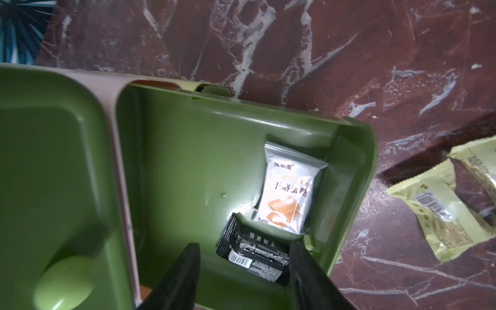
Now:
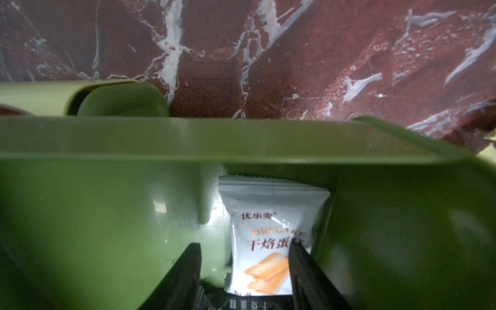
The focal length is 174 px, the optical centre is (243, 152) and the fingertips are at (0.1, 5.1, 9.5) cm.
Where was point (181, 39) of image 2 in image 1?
[250, 65]
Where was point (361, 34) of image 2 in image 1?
[362, 76]
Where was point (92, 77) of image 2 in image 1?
[189, 80]
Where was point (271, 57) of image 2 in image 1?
[304, 83]
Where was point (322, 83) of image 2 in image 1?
[335, 103]
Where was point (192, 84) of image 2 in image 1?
[250, 93]
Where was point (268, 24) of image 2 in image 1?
[305, 64]
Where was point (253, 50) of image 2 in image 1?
[293, 77]
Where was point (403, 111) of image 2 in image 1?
[390, 130]
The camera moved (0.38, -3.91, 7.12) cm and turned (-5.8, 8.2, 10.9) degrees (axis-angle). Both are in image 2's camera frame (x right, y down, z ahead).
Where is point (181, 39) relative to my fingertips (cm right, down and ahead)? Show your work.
Same point in image 1: (250, 65)
Lens distortion: small
With the camera's turn undone = (250, 65) rotated by (5.8, -8.2, -10.9) degrees = (205, 43)
Shift in x = 205 - 181 = 24 px
Pixels from centre = 205 - 243 = -38 px
Depth = (focal length * move right - pixels from centre * move ahead) / shift = (174 * 0.38 - (-38) * 7.12) / 24 = (66.12 - (-270.56)) / 24 = 336.68 / 24 = 14.0 cm
Right of the camera ≈ -5.0 cm
Down from the camera ≈ -8.5 cm
From the fingertips = (right, down, depth) - fingertips = (-5.0, -8.5, 14.0) - (0.1, 5.1, 9.5) = (-5.1, -13.6, 4.5) cm
Would the fingertips close on that exact spot? no
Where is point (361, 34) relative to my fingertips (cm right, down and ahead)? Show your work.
Same point in image 1: (362, 76)
Lens distortion: small
With the camera's turn undone = (362, 76) rotated by (5.8, -8.2, -10.9) degrees = (317, 42)
Shift in x = 317 - 361 = -44 px
Pixels from centre = 317 - 243 = 74 px
Depth = (focal length * move right - pixels from centre * move ahead) / shift = (174 * 0.38 - 74 * 7.12) / (-44) = (66.12 - 526.88) / (-44) = -460.76 / (-44) = 10.5 cm
Right of the camera ≈ 7.1 cm
Down from the camera ≈ -6.7 cm
From the fingertips = (right, down, depth) - fingertips = (7.1, -6.7, 10.5) - (0.1, 5.1, 9.5) = (7.0, -11.8, 1.0) cm
Would the fingertips close on that exact spot? no
